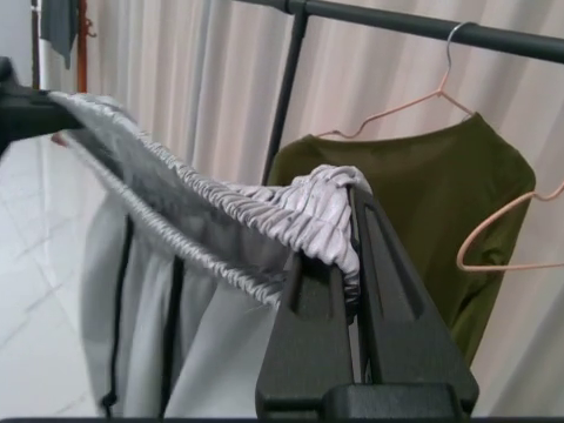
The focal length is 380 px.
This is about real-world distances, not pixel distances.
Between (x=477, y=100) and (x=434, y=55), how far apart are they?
20.3 cm

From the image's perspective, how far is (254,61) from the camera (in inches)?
65.61

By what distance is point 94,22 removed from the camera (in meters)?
2.744

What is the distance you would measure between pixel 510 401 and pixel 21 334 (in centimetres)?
156.5

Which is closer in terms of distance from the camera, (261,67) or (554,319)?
(554,319)

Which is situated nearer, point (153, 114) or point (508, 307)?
point (508, 307)

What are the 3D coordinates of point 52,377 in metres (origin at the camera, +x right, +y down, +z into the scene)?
(-0.681, 0.495, 1.163)

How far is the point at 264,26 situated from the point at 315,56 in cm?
28.3

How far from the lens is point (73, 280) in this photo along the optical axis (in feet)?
5.092

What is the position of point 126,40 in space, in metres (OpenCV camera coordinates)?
(-0.942, -1.040, 2.362)

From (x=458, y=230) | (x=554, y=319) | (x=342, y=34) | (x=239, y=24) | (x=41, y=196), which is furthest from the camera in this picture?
(x=41, y=196)

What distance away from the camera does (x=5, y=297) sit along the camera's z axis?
1.434 meters

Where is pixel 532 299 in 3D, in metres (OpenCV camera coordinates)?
(0.711, 0.249, 1.019)

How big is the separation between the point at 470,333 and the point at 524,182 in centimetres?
28.3

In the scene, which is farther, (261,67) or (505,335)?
(261,67)

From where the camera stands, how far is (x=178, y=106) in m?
2.074

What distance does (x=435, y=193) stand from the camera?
57.1 cm

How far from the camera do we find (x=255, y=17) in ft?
5.325

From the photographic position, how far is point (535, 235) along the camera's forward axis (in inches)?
39.31

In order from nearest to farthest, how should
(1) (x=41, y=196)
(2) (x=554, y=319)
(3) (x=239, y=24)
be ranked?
(2) (x=554, y=319) → (3) (x=239, y=24) → (1) (x=41, y=196)

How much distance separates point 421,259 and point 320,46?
1134 millimetres

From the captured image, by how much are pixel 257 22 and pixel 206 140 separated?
63.4cm

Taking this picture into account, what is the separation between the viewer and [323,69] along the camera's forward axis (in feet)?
4.811
